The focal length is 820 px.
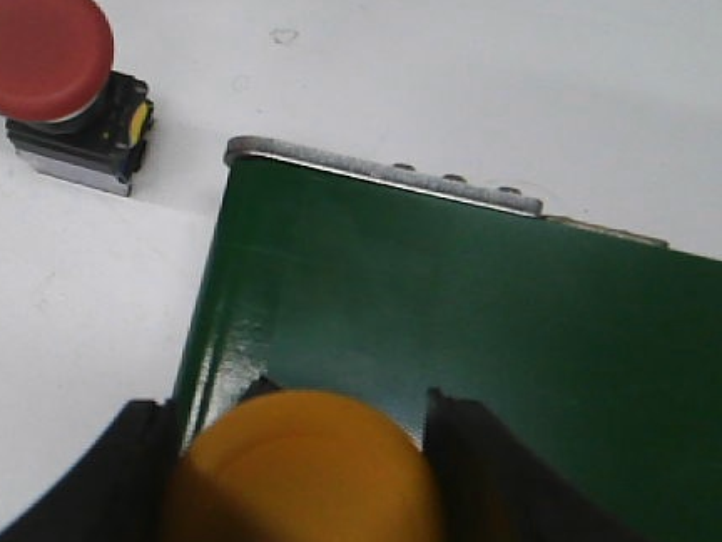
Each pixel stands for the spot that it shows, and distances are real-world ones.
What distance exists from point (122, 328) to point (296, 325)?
8.8 centimetres

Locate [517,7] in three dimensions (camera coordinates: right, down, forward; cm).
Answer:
(5.5, -9.4, 29.9)

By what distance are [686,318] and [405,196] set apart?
0.074 m

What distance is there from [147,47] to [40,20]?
0.271ft

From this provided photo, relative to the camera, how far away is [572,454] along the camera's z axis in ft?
0.654

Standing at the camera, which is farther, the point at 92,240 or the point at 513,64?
the point at 513,64

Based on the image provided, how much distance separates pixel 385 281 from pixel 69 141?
10.3cm

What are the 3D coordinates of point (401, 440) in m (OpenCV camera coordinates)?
(0.005, 0.023, 0.112)

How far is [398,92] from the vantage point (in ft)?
0.944

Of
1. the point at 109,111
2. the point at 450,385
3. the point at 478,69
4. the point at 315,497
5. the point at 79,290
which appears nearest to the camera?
the point at 315,497

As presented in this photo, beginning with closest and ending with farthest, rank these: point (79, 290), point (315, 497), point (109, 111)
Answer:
1. point (315, 497)
2. point (109, 111)
3. point (79, 290)

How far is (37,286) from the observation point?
0.854 feet

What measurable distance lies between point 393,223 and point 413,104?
95 mm

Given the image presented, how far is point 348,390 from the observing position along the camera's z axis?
0.646 ft

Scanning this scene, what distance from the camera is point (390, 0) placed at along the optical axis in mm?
295

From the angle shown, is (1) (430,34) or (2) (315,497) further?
(1) (430,34)

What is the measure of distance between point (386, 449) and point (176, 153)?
0.621 feet

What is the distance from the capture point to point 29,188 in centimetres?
26.7

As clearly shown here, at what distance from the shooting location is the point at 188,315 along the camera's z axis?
0.865ft

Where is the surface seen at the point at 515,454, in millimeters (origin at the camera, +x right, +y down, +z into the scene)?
(19, 23, 105)

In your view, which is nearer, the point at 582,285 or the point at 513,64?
the point at 582,285

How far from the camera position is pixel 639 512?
0.198 meters

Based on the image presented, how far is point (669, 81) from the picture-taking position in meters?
0.299
